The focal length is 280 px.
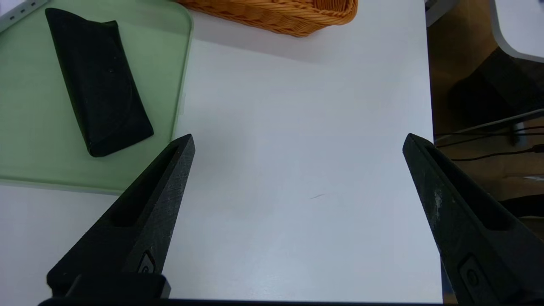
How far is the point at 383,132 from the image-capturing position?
436 millimetres

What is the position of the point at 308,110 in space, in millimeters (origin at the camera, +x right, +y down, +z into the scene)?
(51, -66, 413)

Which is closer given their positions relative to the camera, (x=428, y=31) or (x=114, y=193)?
(x=114, y=193)

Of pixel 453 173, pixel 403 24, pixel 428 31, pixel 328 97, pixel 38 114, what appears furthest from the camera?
pixel 428 31

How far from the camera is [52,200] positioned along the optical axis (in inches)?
12.15

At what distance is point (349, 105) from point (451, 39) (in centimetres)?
163.3

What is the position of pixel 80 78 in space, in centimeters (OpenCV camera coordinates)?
(-21.9, -8.6, 30.9)

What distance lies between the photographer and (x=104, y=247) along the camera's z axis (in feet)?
0.212

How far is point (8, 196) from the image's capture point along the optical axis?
0.983 feet

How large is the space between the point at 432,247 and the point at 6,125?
58.1 cm

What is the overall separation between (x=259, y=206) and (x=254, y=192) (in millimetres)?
20

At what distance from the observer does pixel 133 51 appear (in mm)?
367

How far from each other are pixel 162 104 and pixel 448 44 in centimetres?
180.8

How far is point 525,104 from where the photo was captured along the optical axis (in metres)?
1.248

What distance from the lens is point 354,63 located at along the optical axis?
0.453 meters

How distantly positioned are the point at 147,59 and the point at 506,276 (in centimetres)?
41.1

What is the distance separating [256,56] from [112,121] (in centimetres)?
21.6

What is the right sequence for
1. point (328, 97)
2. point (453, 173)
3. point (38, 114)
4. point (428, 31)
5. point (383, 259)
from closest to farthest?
point (453, 173) < point (38, 114) < point (383, 259) < point (328, 97) < point (428, 31)

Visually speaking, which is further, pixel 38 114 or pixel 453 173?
pixel 38 114

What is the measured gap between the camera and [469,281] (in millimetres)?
75

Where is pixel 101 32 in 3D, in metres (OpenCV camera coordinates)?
(-0.212, -0.150, 0.336)

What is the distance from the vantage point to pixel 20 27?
339mm
